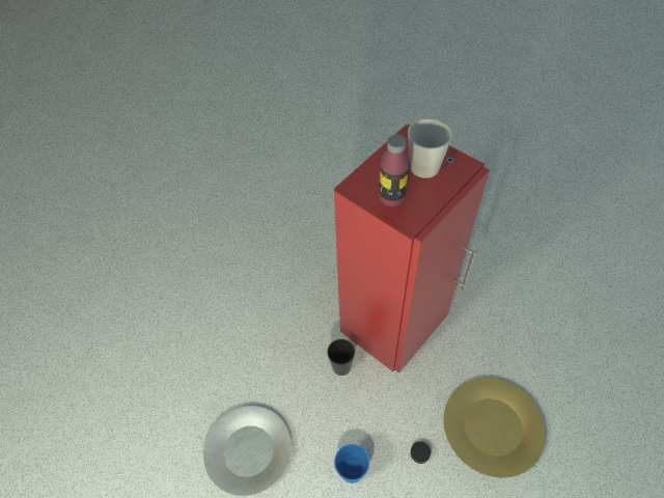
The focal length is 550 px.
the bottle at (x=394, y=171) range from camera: 0.92 meters
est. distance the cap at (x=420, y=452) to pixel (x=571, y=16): 1.93 meters
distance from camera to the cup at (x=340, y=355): 1.42 meters
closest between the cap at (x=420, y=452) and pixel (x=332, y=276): The cap at (x=420, y=452)
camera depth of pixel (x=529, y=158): 1.83 meters
